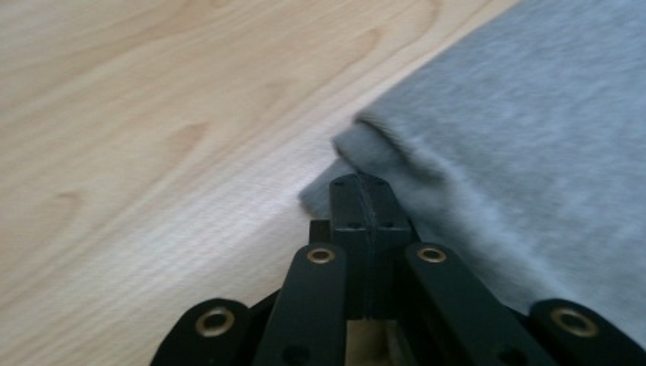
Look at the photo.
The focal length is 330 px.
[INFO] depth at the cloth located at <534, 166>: 99 mm.
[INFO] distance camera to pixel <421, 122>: 105 mm.
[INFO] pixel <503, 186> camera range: 107 mm.
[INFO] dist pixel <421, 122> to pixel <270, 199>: 57 mm.
